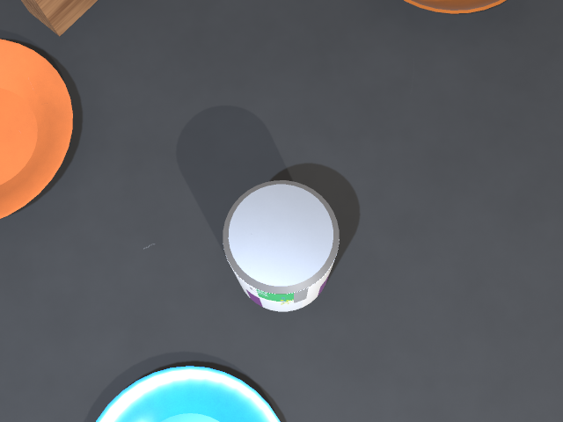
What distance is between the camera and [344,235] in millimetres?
488

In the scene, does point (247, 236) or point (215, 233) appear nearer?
point (247, 236)

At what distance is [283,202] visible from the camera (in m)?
0.382

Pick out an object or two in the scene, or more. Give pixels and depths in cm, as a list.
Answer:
- can [281, 243]: 37.4 cm

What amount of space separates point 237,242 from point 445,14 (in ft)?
1.026

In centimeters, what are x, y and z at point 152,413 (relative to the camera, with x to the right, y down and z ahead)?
(-9.6, 15.1, 44.5)

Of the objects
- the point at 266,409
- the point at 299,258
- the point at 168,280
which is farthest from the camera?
the point at 168,280

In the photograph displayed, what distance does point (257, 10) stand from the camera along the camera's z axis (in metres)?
0.546

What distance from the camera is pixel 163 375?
0.447 metres

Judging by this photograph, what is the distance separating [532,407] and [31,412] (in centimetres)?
37.8

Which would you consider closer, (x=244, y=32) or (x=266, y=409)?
(x=266, y=409)

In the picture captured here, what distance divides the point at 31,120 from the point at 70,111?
45 mm

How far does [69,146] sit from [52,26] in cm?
11.0

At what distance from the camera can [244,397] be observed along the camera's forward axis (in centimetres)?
44.2

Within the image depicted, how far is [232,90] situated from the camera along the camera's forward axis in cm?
52.5

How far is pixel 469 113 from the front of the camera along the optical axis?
20.29 inches

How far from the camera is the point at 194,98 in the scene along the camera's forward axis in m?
0.523

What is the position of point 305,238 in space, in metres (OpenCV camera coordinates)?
(0.015, 0.017, 0.375)
